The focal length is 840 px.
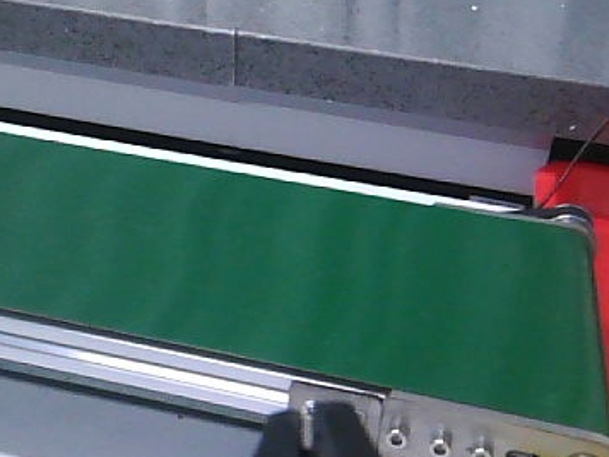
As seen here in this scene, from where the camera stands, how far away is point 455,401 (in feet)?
0.94

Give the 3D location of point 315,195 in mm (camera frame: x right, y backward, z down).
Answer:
(6, -418, -16)

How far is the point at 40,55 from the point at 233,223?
0.30 m

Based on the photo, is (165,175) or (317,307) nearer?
(317,307)

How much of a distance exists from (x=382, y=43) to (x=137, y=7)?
179 mm

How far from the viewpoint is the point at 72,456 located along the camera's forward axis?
0.35 m

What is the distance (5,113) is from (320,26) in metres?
0.26

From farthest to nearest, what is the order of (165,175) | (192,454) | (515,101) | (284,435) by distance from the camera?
(515,101) > (165,175) > (192,454) > (284,435)

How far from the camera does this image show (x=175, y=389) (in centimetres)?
30.8

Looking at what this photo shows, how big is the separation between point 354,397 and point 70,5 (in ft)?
1.38

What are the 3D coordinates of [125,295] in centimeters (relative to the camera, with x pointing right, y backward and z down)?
(-7.0, -32.9, 2.6)

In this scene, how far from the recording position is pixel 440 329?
1.069 feet

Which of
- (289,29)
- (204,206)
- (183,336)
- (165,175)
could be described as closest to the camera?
(183,336)

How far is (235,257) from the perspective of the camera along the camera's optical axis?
1.187 feet

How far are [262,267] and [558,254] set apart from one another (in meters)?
0.14

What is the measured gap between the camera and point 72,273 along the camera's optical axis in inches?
13.42

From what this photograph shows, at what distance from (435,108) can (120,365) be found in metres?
0.32

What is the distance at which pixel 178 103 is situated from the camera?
0.62m

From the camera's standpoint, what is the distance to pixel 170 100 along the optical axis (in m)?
0.62

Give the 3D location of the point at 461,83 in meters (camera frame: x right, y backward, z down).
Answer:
(0.102, -0.550, -0.094)

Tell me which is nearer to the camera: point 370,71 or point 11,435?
point 11,435

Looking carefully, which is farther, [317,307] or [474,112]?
[474,112]

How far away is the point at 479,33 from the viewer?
2.025ft
